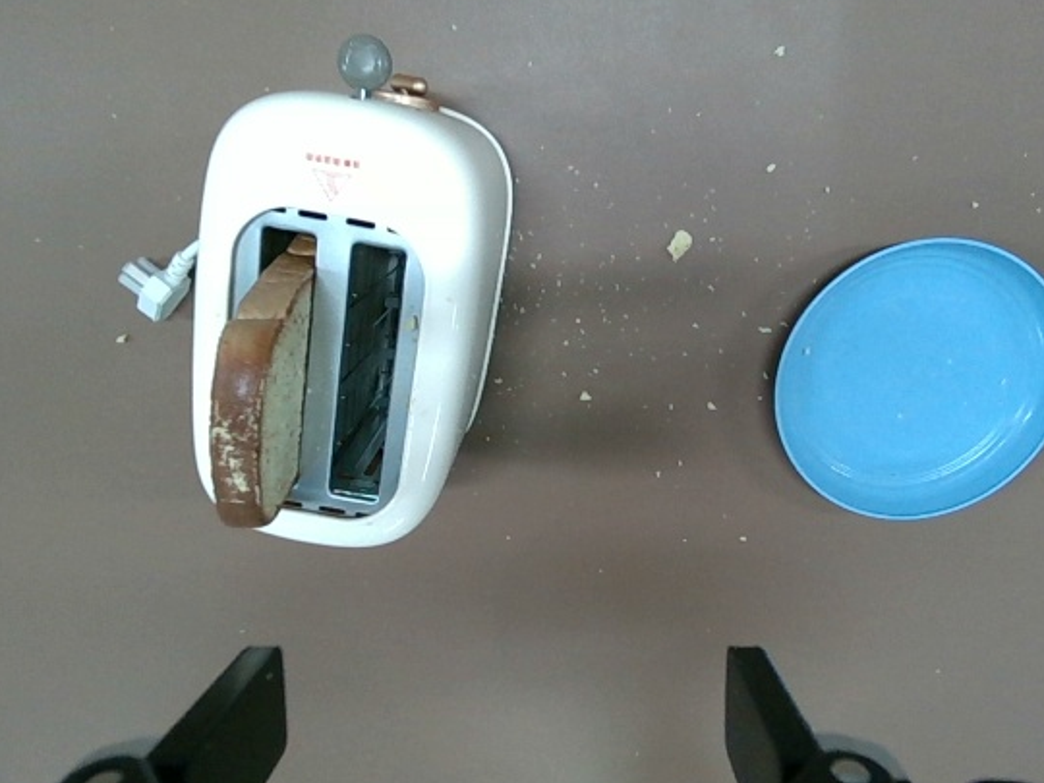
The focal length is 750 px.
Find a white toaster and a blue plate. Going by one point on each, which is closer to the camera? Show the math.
White toaster: pixel (451, 217), depth: about 33.5 cm
Blue plate: pixel (923, 377), depth: about 51.8 cm
Depths: 33.5 < 51.8
Answer: white toaster
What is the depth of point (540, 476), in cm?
54.9
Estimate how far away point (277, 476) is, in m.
0.33
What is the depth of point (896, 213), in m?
0.49
